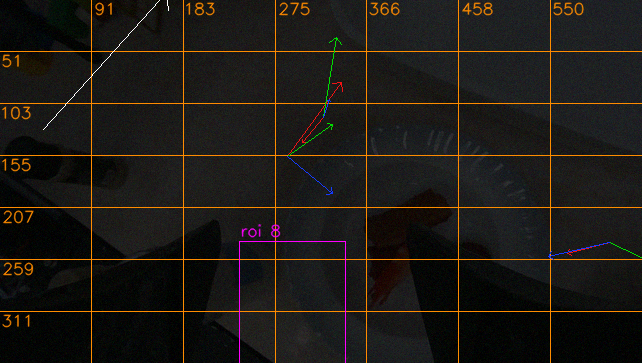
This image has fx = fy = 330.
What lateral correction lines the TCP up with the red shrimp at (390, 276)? Right: 60 millimetres
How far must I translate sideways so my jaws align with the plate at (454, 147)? Right: 115 millimetres
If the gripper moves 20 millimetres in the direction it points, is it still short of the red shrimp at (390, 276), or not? Yes
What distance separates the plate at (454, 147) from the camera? 271 millimetres
